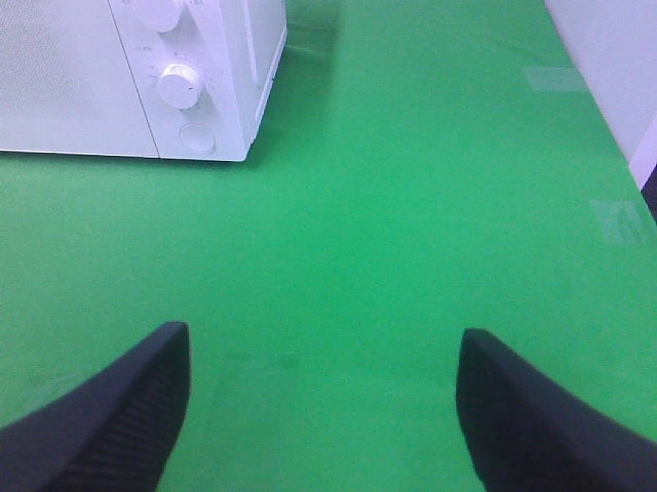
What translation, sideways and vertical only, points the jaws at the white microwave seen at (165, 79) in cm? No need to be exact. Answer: left 13 centimeters, up 3 centimeters
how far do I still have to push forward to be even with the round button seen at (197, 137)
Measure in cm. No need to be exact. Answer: 41 centimeters
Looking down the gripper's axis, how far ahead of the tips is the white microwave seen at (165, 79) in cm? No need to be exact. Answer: 36 centimeters
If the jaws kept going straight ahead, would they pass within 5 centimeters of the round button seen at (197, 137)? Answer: no
